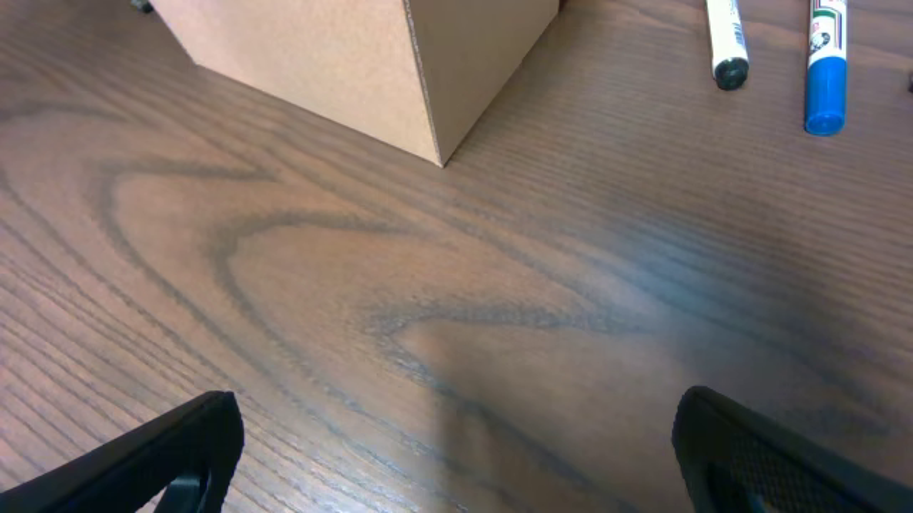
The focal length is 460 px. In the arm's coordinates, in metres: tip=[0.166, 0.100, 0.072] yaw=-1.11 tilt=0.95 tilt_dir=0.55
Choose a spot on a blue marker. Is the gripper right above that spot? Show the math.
Blue marker: at (825, 87)
Spot straight below the gripper: (480, 465)
Error right in the picture ≈ 0.168 m
Error up in the picture ≈ 0.160 m
Picture right, in the arm's axes = (cos(yaw), sin(yaw)) = (cos(-1.11), sin(-1.11)) = (0.445, -0.896)
Picture up, in the arm's axes = (-sin(yaw), cos(yaw)) = (0.896, 0.445)
Move = error right × picture right + error up × picture up = 0.168 × (0.445, -0.896) + 0.160 × (0.896, 0.445) = (0.218, -0.079) m
Target = tip + move = (0.166, 0.100) + (0.218, -0.079) = (0.384, 0.021) m
Length of the move = √(0.218² + (-0.079)²) = 0.232 m
Lined up (within 0.02 m)? 0.232 ≥ 0.02, so no
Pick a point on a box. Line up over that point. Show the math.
Box: at (397, 66)
Spot straight below the gripper: (480, 465)
Error right in the picture ≈ -0.028 m
Error up in the picture ≈ 0.146 m
Picture right, in the arm's axes = (cos(yaw), sin(yaw)) = (cos(-1.11), sin(-1.11)) = (0.445, -0.896)
Picture up, in the arm's axes = (-sin(yaw), cos(yaw)) = (0.896, 0.445)
Move = error right × picture right + error up × picture up = -0.028 × (0.445, -0.896) + 0.146 × (0.896, 0.445) = (0.118, 0.090) m
Target = tip + move = (0.166, 0.100) + (0.118, 0.090) = (0.284, 0.190) m
Length of the move = √(0.118² + 0.090²) = 0.148 m
Lined up to begin with (within 0.02 m)? 0.148 ≥ 0.02, so no
